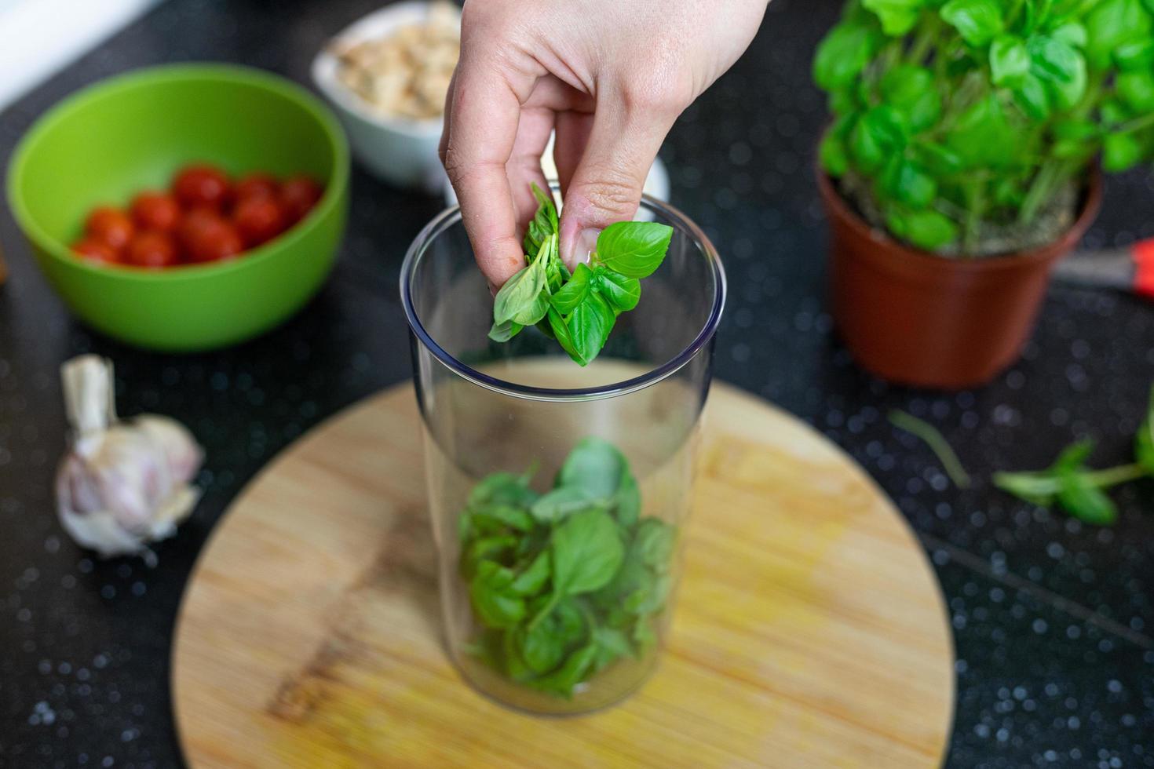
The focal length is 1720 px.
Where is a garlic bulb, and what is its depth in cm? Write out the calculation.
Position in the image: (122, 468)
Endpoints: (82, 355), (151, 560)
Span in the image = sqrt((151 - 82)^2 + (560 - 355)^2) = 216 px
Real span: about 8.7 cm
Depth = focal length * real span / span in the image = 1720 * 8.7 / 216 = 69.3 cm
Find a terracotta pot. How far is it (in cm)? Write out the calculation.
Position in the image: (936, 300)
Endpoints: (832, 297), (1040, 300)
Span in the image = sqrt((1040 - 832)^2 + (300 - 297)^2) = 208 px
Real span: about 8.9 cm
Depth = focal length * real span / span in the image = 1720 * 8.9 / 208 = 73.6 cm
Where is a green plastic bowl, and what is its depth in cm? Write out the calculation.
Position in the image: (147, 157)
Endpoints: (9, 198), (348, 196)
Span in the image = sqrt((348 - 9)^2 + (198 - 196)^2) = 339 px
Real span: about 15.8 cm
Depth = focal length * real span / span in the image = 1720 * 15.8 / 339 = 80.2 cm
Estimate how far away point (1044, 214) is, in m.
0.727
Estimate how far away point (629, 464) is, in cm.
62.3
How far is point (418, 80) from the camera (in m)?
0.837
